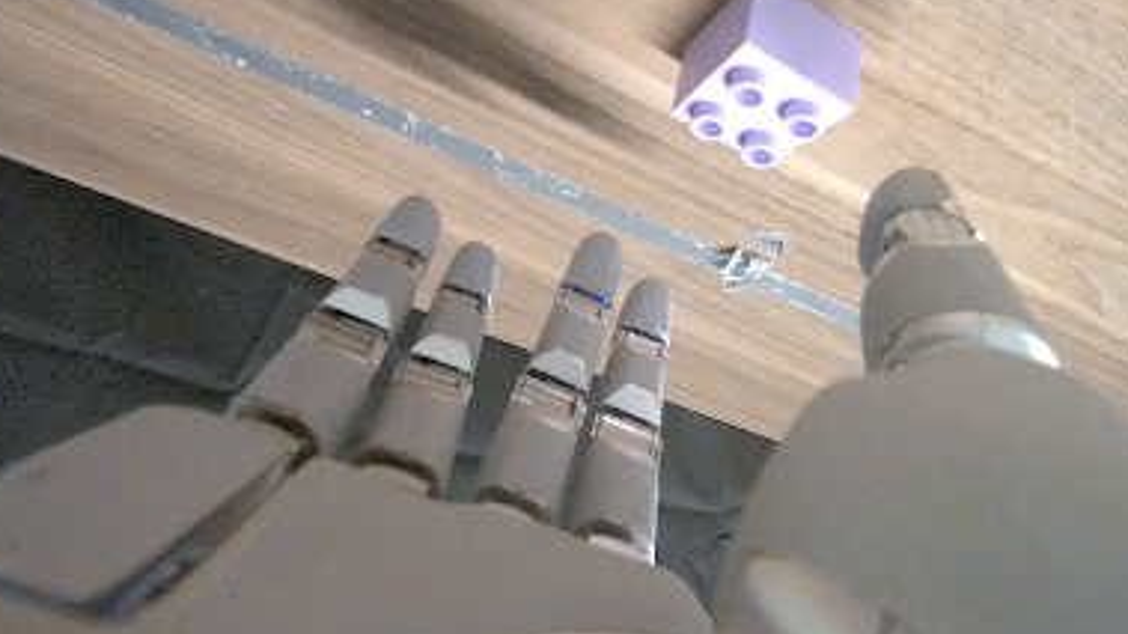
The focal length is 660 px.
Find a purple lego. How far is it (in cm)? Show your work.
Pixel: (769, 66)
Edge pixels: (700, 32), (835, 124)
Size in pixels = sqrt((835 - 700)^2 + (124 - 32)^2) = 163 px
Real size: about 3.8 cm
Depth = focal length * real size / size in pixels = 660 * 3.8 / 163 = 15.4 cm
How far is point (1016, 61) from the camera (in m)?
0.152
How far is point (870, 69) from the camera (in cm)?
16.5
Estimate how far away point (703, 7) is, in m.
0.161
